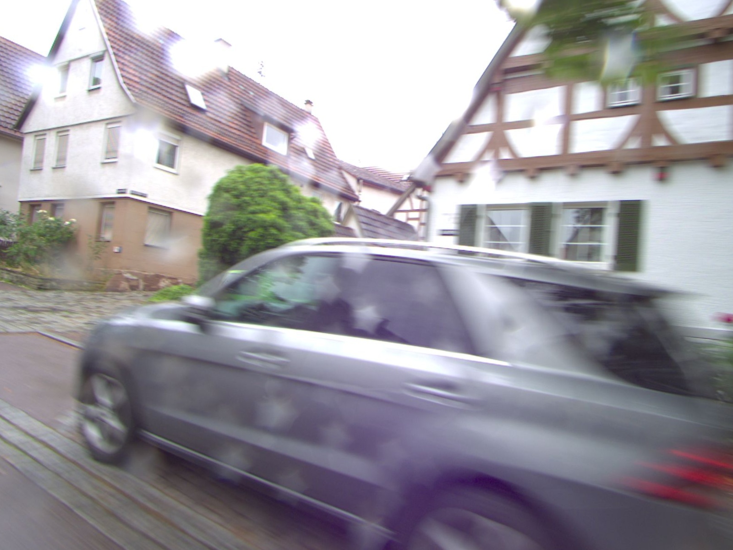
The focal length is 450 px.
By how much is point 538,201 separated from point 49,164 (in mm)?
18188

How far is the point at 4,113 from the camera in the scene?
70.1ft

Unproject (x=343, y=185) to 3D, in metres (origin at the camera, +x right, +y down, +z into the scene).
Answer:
(-1.22, -4.68, 24.87)

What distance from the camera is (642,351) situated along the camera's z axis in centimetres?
178

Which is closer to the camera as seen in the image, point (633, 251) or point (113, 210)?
point (633, 251)

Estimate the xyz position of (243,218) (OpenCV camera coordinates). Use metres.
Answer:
(-3.07, -1.35, 11.55)

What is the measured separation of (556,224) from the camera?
8939 mm

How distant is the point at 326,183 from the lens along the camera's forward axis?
23.1m

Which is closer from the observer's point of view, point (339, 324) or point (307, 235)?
point (339, 324)

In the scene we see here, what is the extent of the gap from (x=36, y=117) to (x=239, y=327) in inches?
826

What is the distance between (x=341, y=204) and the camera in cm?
2563

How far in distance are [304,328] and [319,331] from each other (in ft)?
0.32

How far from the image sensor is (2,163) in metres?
21.1

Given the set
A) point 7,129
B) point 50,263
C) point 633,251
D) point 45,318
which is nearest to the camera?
point 633,251

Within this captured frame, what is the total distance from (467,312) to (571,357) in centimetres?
49

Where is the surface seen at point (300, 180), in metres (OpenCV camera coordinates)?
(-3.07, -4.27, 21.62)

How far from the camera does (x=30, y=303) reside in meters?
11.4

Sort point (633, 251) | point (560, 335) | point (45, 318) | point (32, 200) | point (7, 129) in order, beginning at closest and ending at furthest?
point (560, 335) < point (633, 251) < point (45, 318) < point (32, 200) < point (7, 129)

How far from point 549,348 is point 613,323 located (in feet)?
0.92

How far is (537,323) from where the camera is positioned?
1.98 m

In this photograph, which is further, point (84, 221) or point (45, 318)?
point (84, 221)

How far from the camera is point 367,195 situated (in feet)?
86.4

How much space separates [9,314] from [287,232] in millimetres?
5961
